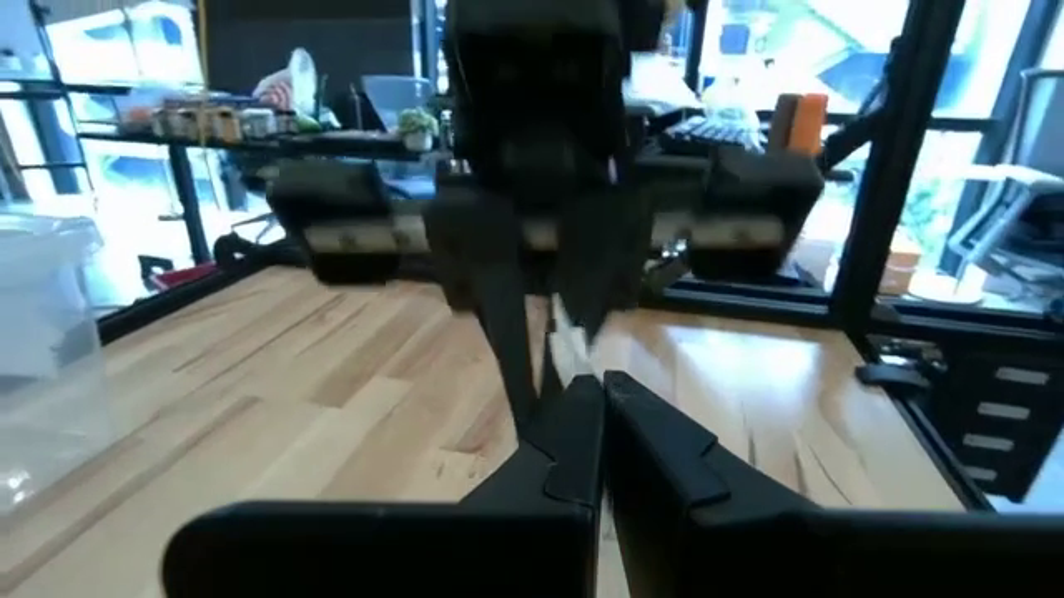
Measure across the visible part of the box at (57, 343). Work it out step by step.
Physical size ≈ 17.3 cm
Edge pixels: (57, 218), (57, 479)
Size in pixels = 479 − 218 = 261 px
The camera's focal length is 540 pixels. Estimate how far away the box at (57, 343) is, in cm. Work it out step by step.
Depth = focal length × physical size ÷ size in pixels = 540 × 17.3 ÷ 261 = 35.8 cm
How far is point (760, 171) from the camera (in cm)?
17.9
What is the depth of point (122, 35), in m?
3.654
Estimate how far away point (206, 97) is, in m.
2.411
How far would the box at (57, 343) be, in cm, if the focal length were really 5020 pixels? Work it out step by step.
Depth = focal length × physical size ÷ size in pixels = 5020 × 17.3 ÷ 261 = 332.7 cm
